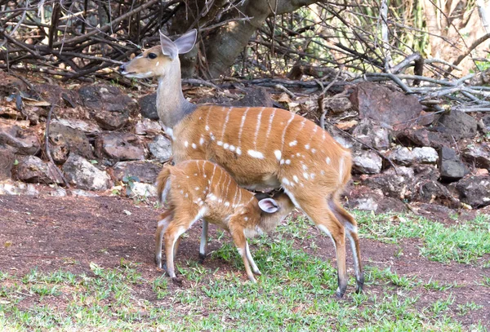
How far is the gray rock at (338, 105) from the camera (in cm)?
1723.4
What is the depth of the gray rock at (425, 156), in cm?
1634.4
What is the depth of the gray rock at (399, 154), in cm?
1614.1
